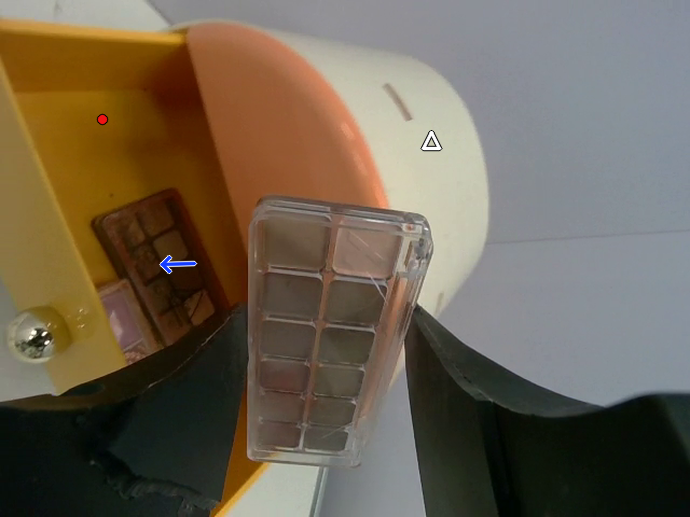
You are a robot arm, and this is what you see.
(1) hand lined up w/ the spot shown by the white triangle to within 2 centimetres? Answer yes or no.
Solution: no
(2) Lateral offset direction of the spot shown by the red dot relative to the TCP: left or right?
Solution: left
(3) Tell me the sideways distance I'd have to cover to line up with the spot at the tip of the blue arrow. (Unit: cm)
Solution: 10.2 centimetres left
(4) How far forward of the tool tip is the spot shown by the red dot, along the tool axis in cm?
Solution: 12.1 centimetres
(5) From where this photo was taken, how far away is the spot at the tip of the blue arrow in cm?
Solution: 24.9 centimetres
